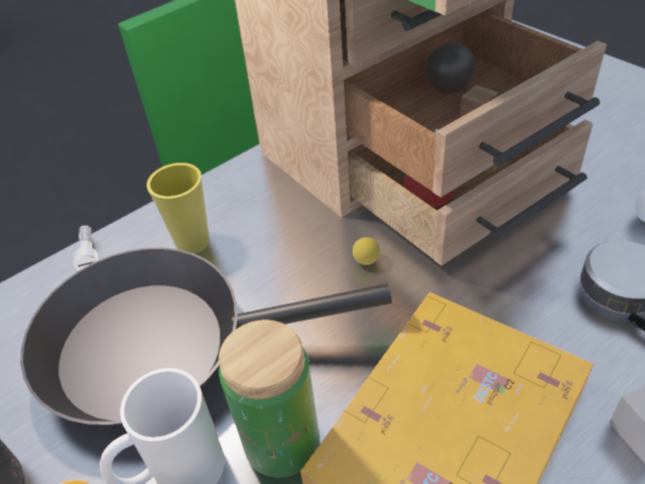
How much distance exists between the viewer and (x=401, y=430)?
0.59 meters

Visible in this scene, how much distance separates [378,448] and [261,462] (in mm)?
107

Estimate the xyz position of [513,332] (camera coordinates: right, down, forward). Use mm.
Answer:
(194, 92, 662)

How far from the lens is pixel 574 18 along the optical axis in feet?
8.16

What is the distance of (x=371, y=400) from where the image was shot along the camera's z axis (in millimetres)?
616

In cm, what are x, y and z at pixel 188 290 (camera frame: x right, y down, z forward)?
(-16.4, 6.0, 77.2)

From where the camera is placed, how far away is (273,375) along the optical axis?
1.653 feet

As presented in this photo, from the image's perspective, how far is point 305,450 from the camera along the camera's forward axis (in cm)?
58.3

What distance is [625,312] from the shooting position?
705mm

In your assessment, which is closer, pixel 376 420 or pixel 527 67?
pixel 376 420

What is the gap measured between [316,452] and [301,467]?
2.8cm

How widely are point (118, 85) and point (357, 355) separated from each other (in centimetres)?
204.6

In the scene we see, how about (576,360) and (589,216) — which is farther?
(589,216)

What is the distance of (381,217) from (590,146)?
1.087 ft

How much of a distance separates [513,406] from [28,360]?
1.638ft

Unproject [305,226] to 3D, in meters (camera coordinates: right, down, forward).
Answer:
(-0.022, -0.021, 0.845)

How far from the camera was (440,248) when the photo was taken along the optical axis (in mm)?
739

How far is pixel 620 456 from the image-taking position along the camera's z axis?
0.60 metres

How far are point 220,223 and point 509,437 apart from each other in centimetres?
46.0

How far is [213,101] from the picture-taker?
176.1 cm
